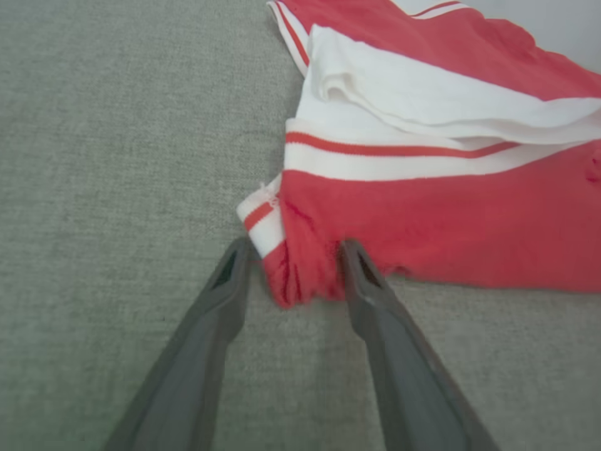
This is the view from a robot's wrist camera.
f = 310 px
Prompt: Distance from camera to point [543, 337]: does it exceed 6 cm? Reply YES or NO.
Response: YES

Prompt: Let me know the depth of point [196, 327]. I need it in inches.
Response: 3 in

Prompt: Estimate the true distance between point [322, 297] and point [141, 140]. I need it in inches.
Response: 3 in

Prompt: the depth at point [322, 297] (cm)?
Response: 10 cm

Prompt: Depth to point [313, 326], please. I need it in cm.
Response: 10 cm

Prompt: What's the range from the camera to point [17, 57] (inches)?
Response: 5 in

